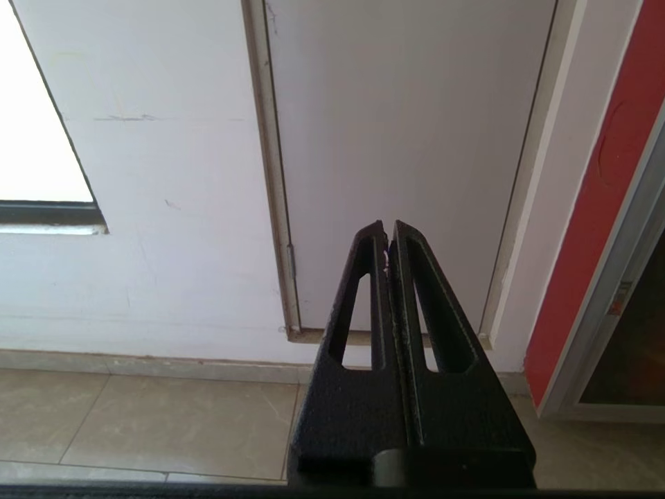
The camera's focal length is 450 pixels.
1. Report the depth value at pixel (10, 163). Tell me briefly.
Its depth is about 118.8 centimeters.
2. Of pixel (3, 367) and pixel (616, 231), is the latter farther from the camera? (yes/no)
no
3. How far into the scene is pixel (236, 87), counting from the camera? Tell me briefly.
Pixel (236, 87) sits about 90.2 centimeters away.
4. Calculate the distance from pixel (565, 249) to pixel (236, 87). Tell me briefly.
Roughly 78.3 centimeters in a straight line.
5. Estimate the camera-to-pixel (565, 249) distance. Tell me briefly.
About 99.4 centimeters.
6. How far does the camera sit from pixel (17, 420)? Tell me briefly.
The camera is 139.2 centimeters from pixel (17, 420).
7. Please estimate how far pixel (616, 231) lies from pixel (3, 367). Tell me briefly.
Roughly 184.9 centimeters.
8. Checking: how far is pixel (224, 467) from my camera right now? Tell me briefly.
Looks like 123.1 centimeters.
